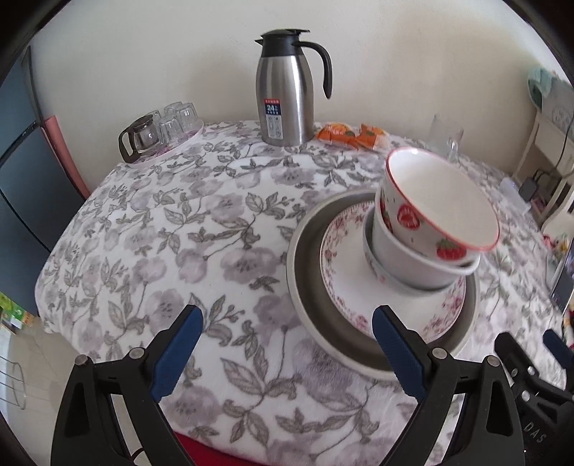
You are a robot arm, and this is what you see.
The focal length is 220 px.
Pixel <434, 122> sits 13.8 in from the camera.
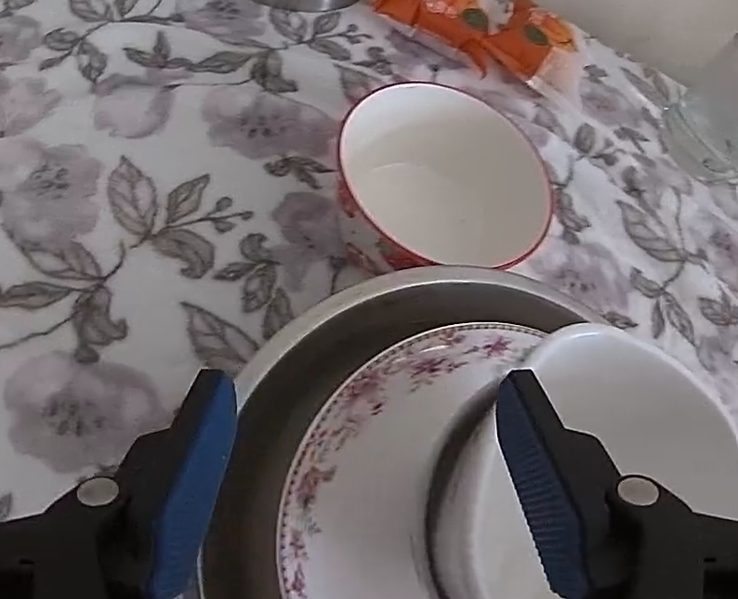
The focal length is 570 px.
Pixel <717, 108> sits 15.0 in from the camera.
